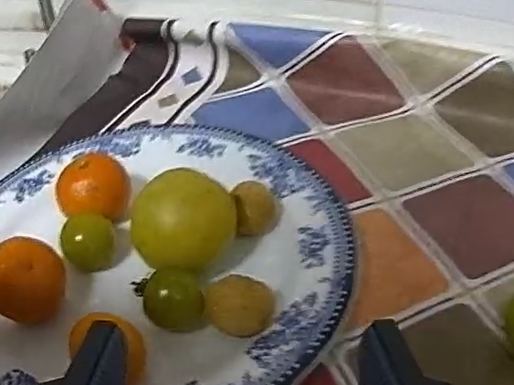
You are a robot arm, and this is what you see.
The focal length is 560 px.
true width of the green tomato @ [85, 238] (centimetres)	2.8
distance from camera to the little orange @ [95, 181] (centimetres)	29.0
